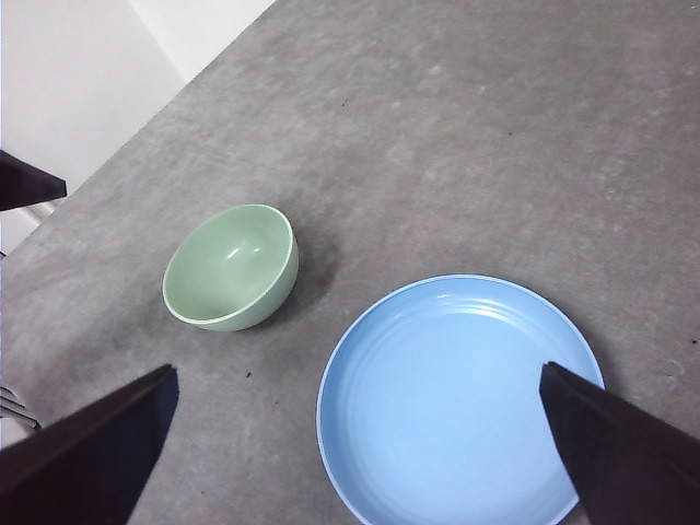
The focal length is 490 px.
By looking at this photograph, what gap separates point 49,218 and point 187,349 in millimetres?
388

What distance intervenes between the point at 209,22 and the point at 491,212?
102.5 centimetres

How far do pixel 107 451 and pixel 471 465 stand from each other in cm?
28.8

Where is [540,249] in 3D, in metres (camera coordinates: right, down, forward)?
(0.154, -0.009, 0.417)

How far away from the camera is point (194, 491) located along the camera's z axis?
390 mm

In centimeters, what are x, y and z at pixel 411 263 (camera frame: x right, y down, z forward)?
(4.9, 0.2, 45.3)

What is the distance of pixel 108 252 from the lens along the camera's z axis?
0.617 m

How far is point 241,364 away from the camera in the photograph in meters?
0.447

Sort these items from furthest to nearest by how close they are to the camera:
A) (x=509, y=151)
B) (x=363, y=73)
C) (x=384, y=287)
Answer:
1. (x=363, y=73)
2. (x=509, y=151)
3. (x=384, y=287)

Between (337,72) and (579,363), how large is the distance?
0.516 m

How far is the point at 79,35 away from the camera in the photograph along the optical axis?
1180mm

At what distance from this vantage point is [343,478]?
1.122 ft

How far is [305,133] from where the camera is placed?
629 millimetres

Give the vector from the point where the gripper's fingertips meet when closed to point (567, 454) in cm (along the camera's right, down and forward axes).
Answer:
(4.5, 1.3, -1.4)

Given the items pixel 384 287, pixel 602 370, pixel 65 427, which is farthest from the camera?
pixel 384 287

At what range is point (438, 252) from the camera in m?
0.450

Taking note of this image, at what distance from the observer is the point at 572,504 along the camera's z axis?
0.289 metres

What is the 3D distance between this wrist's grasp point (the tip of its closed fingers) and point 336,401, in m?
0.271

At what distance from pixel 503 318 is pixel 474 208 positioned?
12.6 centimetres

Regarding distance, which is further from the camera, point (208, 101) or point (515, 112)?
point (208, 101)

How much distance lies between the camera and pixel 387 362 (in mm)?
394

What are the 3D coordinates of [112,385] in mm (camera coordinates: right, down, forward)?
(-241, 122, 486)

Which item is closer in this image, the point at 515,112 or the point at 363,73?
the point at 515,112

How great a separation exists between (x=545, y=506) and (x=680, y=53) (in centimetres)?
45.9

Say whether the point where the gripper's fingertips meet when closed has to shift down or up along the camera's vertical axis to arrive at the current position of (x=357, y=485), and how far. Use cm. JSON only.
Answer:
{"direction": "down", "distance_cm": 12.5}

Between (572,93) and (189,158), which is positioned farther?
(189,158)

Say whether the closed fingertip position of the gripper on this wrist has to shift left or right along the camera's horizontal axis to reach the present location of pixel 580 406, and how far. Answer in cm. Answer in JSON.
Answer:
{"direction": "right", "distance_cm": 4.5}
